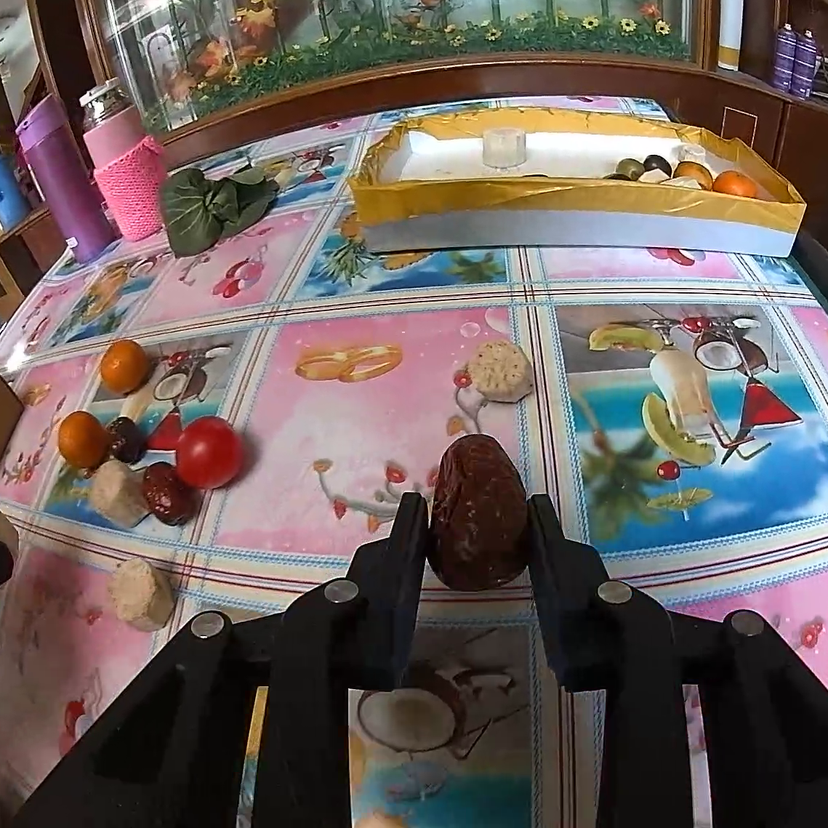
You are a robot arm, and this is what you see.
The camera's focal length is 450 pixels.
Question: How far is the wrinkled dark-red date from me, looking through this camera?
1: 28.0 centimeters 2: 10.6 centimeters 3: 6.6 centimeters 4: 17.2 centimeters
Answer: 2: 10.6 centimeters

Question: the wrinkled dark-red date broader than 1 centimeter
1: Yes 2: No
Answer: 1: Yes

